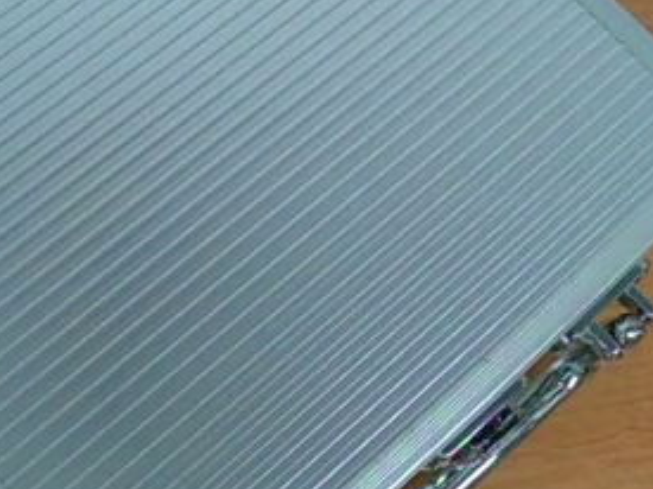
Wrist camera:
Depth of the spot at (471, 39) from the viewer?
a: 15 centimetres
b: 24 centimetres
b
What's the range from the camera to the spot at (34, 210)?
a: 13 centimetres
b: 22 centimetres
b
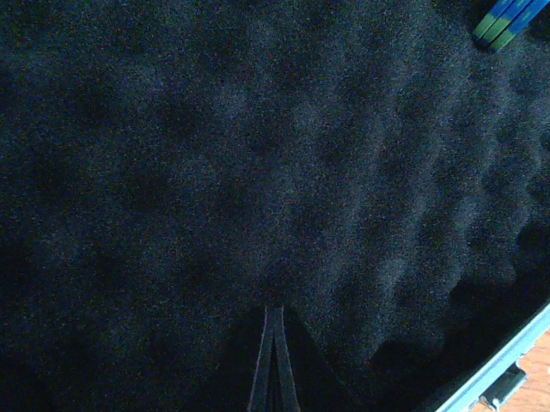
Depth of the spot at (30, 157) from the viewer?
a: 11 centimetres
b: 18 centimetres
a
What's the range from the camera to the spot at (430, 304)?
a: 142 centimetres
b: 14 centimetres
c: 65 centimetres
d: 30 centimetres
b
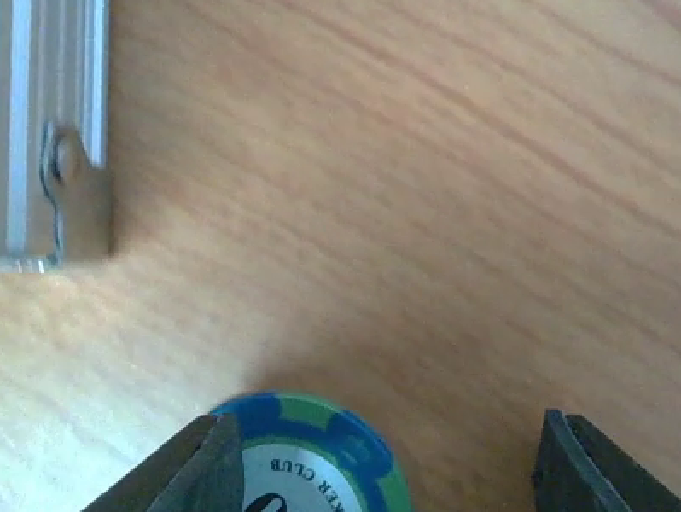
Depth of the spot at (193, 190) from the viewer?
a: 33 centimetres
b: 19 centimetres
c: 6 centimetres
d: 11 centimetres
d
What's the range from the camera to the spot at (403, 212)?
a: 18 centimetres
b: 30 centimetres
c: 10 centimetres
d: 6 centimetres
c
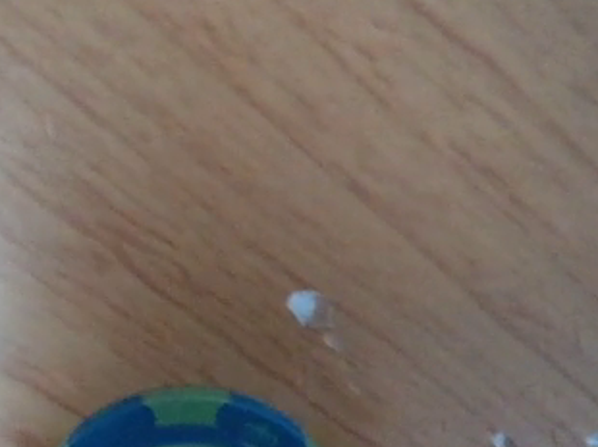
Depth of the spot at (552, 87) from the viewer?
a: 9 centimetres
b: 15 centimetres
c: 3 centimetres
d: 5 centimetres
a
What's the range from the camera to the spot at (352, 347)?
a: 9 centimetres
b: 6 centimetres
a
